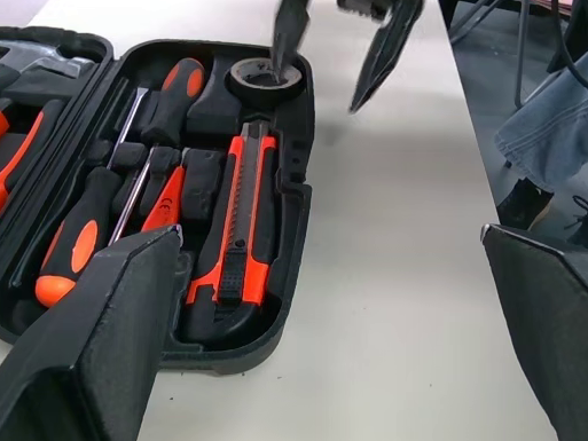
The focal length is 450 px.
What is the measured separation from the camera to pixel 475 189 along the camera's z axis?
283 mm

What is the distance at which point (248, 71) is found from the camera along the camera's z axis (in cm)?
31.8

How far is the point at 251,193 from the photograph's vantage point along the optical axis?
25.7 cm

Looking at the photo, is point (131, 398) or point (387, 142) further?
point (387, 142)

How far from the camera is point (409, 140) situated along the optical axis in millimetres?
306

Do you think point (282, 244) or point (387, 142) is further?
point (387, 142)

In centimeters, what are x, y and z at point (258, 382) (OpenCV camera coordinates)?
(-1.6, 7.2, 20.0)

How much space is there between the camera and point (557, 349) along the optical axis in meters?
0.07

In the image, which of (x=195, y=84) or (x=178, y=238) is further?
(x=195, y=84)

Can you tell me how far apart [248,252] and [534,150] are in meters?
0.95

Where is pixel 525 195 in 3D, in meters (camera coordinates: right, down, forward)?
(0.539, -0.059, 1.045)

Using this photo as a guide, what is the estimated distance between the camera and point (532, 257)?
3.27 inches

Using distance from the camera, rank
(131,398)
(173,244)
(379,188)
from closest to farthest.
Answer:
(131,398), (173,244), (379,188)

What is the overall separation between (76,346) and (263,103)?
26.7 cm

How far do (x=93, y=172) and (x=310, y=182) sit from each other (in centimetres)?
12.8

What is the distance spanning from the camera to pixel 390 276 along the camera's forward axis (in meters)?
0.24

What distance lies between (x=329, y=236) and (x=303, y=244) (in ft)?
0.10

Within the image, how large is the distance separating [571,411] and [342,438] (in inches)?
5.26

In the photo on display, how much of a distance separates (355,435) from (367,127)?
0.20m

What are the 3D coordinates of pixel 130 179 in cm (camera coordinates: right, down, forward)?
(-9.5, -2.4, 26.2)

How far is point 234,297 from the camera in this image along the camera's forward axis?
20.9 cm

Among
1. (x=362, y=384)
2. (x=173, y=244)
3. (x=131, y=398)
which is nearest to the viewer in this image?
(x=131, y=398)

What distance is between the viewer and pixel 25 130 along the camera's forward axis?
0.959 feet
